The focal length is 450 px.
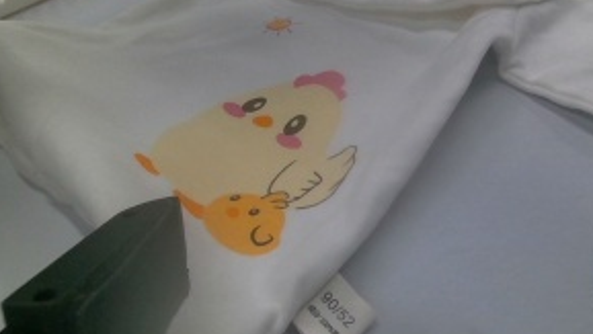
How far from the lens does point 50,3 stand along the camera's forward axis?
39.8 centimetres

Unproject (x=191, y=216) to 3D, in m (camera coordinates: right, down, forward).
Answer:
(-0.040, 0.019, 0.180)

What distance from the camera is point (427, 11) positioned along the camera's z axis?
0.24 m

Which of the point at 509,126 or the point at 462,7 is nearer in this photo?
the point at 509,126

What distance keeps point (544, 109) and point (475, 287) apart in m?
0.10

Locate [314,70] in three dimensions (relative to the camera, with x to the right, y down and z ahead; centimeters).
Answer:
(1.1, -5.2, 24.5)

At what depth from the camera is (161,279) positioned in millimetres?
84

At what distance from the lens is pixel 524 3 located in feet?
0.71

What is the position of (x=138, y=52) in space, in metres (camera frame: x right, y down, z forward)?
(-0.101, -0.074, 0.304)

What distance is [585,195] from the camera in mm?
153

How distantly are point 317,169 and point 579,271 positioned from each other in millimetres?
106

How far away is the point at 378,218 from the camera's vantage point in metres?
0.15

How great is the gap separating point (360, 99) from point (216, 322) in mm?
127

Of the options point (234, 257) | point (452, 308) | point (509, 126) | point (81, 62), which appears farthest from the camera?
point (81, 62)

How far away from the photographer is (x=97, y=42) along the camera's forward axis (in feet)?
1.08

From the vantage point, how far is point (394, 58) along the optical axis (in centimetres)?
23.7

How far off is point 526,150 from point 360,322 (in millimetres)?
100

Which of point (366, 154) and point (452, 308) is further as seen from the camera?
point (366, 154)

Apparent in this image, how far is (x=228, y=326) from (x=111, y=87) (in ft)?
0.64

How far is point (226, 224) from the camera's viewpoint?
17.4 centimetres

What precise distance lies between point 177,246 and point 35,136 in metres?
0.15

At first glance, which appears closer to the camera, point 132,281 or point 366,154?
point 132,281

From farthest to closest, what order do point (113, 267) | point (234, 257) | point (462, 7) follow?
point (462, 7), point (234, 257), point (113, 267)
